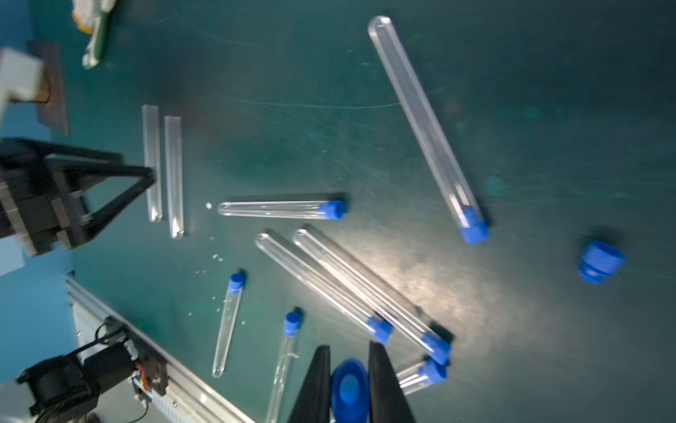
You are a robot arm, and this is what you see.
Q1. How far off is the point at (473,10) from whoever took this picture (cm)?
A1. 17.1

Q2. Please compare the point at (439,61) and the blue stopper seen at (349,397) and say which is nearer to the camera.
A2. blue stopper seen at (349,397)

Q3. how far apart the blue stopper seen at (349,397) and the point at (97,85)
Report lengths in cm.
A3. 57.0

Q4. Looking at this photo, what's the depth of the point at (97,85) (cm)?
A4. 43.7

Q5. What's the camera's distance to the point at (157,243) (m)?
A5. 0.427

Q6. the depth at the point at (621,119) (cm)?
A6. 14.6

